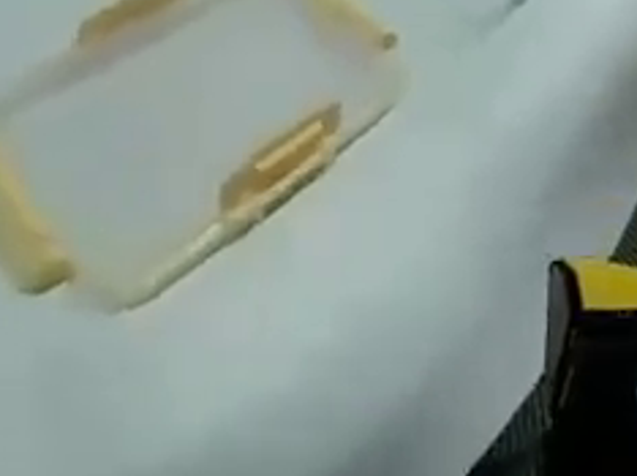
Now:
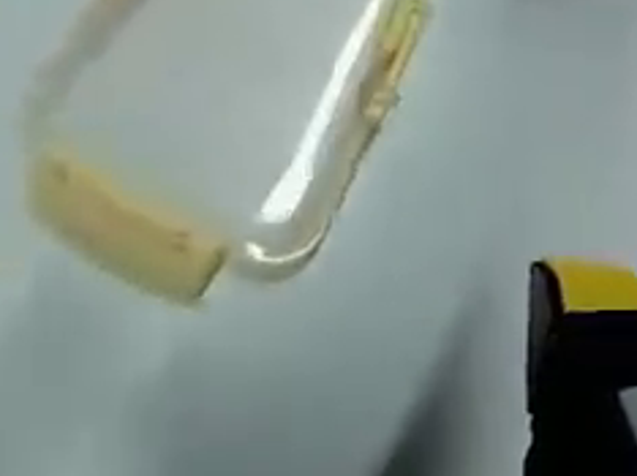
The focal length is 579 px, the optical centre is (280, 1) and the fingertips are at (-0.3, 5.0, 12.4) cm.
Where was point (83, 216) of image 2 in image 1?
out of view
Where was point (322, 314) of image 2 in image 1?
[132, 353]
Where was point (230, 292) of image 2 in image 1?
[63, 301]
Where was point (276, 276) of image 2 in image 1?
[105, 306]
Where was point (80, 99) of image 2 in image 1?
[29, 119]
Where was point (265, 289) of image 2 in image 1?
[92, 313]
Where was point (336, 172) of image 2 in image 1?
[182, 250]
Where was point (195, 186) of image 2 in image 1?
[76, 214]
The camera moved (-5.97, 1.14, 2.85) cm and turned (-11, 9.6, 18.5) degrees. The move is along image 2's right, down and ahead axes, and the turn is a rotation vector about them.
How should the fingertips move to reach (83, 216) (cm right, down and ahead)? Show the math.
In image 1: out of view, so can't triangulate
Estimated depth ~ 16.0 cm
Right of the camera ~ -6.0 cm
Down from the camera ~ 6.5 cm
From the fingertips = (right, down, depth) - fingertips = (-6.0, 6.5, 16.0) - (-0.3, 5.0, 12.4) = (-5.7, 1.5, 3.6) cm
Would closing now pinch that exact spot? no
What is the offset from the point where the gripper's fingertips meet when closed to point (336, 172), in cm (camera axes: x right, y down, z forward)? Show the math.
In image 1: (182, 250)
Lens distortion: large, but it has little effect on this depth
Corrected for the turn = (182, 250) rotated by (11, -9.6, -18.5) degrees = (155, 166)
Parallax in x = 155 - 336 = -181 px
Pixels from centre = 155 - 280 = -125 px
Depth = (focal length * move right - pixels from centre * move ahead) / parallax = (579 * (-5.97) - (-125) * 2.85) / (-181) = (-3456.63 - (-356.25)) / (-181) = -3100.38 / (-181) = 17.1 cm
Right of the camera ~ 1.7 cm
Down from the camera ~ 5.3 cm
From the fingertips = (right, down, depth) - fingertips = (1.7, 5.3, 17.1) - (-0.3, 5.0, 12.4) = (2.0, 0.3, 4.7) cm
Would closing now pinch that exact spot? no
